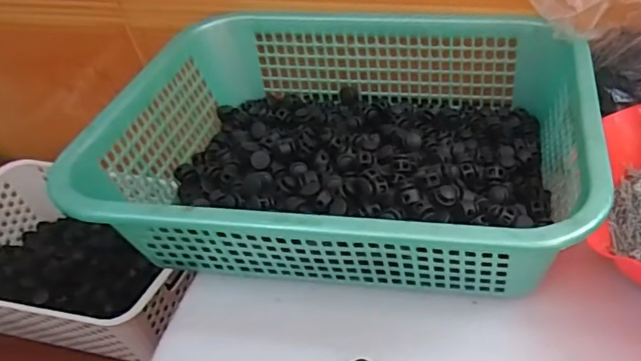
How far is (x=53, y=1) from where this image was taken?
72.5cm

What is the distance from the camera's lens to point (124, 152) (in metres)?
0.48

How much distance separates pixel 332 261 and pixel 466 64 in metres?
0.27

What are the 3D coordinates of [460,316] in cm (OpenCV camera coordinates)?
(10.2, 9.8, 37.7)

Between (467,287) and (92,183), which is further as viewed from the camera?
(92,183)

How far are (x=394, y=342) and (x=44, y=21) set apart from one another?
0.64 m

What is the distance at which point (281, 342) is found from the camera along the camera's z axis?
40.0cm

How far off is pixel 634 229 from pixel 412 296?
183mm

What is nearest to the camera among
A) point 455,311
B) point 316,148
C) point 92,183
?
point 455,311

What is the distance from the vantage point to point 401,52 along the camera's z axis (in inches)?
22.03

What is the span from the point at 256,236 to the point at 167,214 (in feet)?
0.19

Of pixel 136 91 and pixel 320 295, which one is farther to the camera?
pixel 136 91

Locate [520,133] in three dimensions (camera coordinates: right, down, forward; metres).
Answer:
(0.195, -0.046, 0.508)

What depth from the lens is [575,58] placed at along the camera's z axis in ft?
1.45

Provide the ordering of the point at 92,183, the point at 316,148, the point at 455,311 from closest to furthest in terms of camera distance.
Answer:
the point at 455,311
the point at 92,183
the point at 316,148

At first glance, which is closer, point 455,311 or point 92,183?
point 455,311

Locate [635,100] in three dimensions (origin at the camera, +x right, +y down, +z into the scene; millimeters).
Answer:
(271, -69, 436)

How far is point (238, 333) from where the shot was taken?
412 mm

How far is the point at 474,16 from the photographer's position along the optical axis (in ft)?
1.72

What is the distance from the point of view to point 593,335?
1.158 feet

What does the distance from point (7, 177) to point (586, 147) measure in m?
0.77

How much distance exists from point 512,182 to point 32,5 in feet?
2.04

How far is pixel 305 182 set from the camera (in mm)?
455
